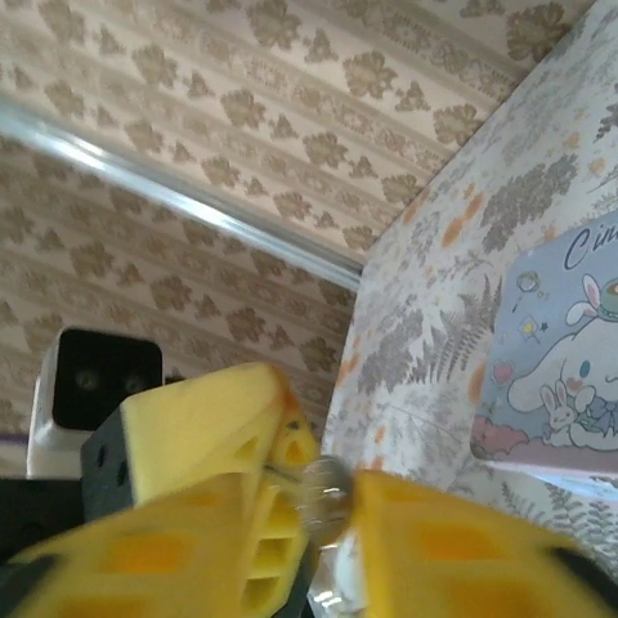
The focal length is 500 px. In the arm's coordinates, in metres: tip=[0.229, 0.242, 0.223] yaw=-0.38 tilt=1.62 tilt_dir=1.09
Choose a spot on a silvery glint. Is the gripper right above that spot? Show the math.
Silvery glint: at (327, 496)
Spot straight below the gripper: (319, 507)
Offset right in the picture: about 0.001 m
Offset up in the picture: about 0.003 m
Picture right, in the arm's axes = (cos(yaw), sin(yaw)) = (cos(-0.38), sin(-0.38)) = (0.929, -0.371)
Picture up, in the arm's axes = (-sin(yaw), cos(yaw)) = (0.371, 0.929)
Move = offset right * picture right + offset up * picture up = 0.001 * (0.929, -0.371) + 0.003 * (0.371, 0.929) = (0.002, 0.002) m
Goal = tip + move = (0.229, 0.242) + (0.002, 0.002) = (0.231, 0.244) m
Distance to move = sqrt(0.002^2 + 0.002^2) = 0.003 m
Lined up (within 0.02 m)? 0.003 < 0.02, so yes
